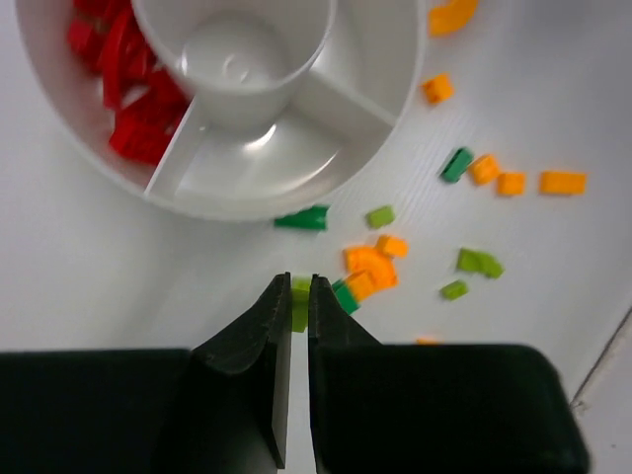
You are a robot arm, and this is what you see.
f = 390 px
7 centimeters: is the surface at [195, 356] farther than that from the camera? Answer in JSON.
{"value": false}
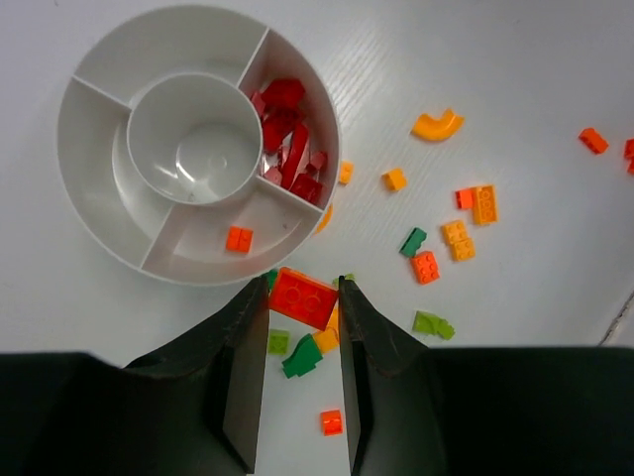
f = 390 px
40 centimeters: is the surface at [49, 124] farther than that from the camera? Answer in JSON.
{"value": false}
